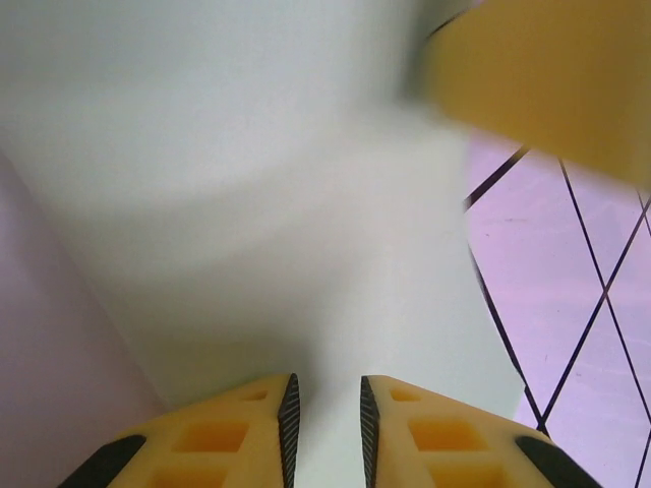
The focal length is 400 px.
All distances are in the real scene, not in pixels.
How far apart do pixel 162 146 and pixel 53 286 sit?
35 millimetres

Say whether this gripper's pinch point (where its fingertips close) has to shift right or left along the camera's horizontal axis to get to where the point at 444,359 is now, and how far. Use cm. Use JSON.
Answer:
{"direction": "right", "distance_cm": 3.9}

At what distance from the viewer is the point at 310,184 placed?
0.360 ft

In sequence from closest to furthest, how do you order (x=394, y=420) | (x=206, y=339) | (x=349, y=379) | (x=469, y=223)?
(x=394, y=420) → (x=206, y=339) → (x=349, y=379) → (x=469, y=223)

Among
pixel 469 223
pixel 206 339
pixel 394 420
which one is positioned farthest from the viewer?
pixel 469 223

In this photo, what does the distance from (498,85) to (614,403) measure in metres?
0.23

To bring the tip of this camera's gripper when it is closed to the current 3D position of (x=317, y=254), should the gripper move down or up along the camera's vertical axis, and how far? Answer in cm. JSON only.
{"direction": "up", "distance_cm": 3.2}

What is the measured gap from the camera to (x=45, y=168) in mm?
74

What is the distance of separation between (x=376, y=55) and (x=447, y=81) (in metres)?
0.07

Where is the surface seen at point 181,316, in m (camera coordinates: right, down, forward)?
(-0.030, 0.015, 0.086)

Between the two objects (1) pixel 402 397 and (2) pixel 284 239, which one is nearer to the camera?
(1) pixel 402 397

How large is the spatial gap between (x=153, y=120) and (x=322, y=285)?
0.06 meters

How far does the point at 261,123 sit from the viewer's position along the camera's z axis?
102 mm

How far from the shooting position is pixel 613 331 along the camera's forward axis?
227 mm

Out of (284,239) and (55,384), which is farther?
(284,239)

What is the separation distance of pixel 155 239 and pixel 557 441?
0.19 meters

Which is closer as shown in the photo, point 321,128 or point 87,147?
point 87,147

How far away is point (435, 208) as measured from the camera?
0.14 metres

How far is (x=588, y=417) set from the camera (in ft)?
0.65

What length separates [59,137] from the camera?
0.07 meters

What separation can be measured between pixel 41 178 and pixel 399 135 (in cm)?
10.1

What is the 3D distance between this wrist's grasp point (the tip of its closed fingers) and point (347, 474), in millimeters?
29

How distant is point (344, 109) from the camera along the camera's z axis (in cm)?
12.0

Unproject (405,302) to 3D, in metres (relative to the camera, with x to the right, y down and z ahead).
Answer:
(0.026, 0.018, 0.127)

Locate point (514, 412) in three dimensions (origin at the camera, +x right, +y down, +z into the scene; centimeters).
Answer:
(7.6, 6.6, 15.8)

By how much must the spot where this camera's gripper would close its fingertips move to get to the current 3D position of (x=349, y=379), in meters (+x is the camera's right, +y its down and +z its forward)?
(0.006, 0.002, 0.016)

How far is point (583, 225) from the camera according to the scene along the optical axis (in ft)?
0.71
